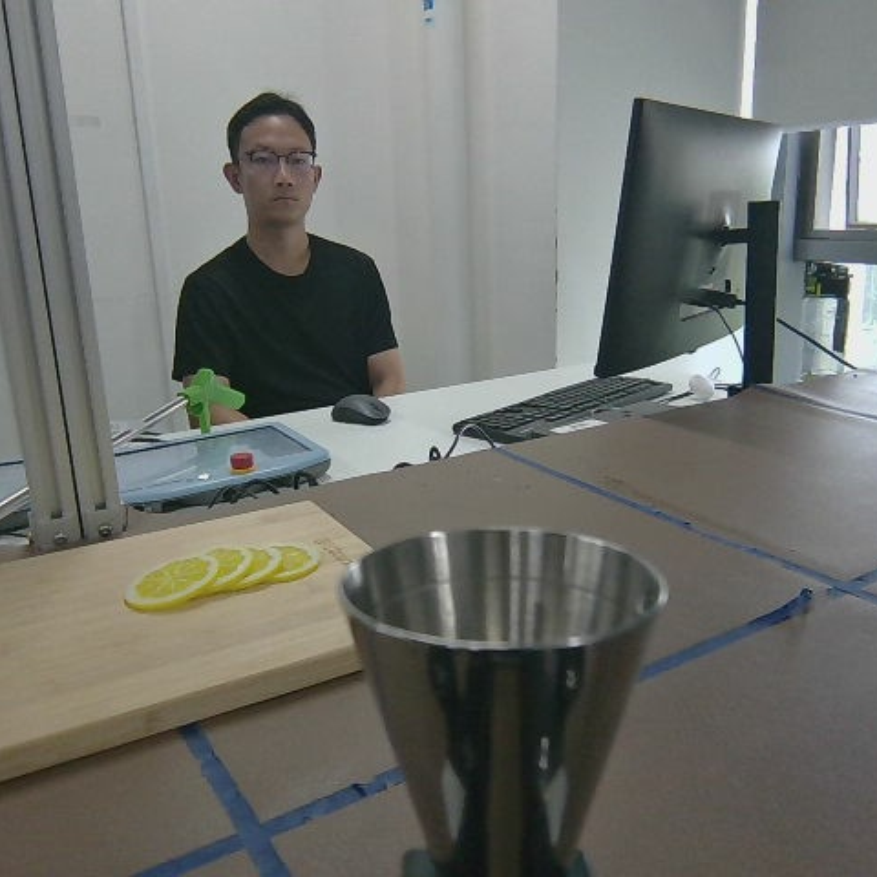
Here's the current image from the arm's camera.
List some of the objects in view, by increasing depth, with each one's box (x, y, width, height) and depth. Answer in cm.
1. yellow lemon slice: [124, 555, 95, 55]; 52.5 cm
2. yellow lemon slice: [206, 546, 48, 48]; 54.7 cm
3. yellow lemon slice: [228, 544, 53, 46]; 55.4 cm
4. yellow lemon slice: [269, 543, 51, 40]; 56.5 cm
5. black computer monitor: [594, 97, 188, 287]; 104.2 cm
6. black keyboard: [453, 376, 219, 68]; 131.5 cm
7. black computer mouse: [331, 395, 60, 31]; 139.7 cm

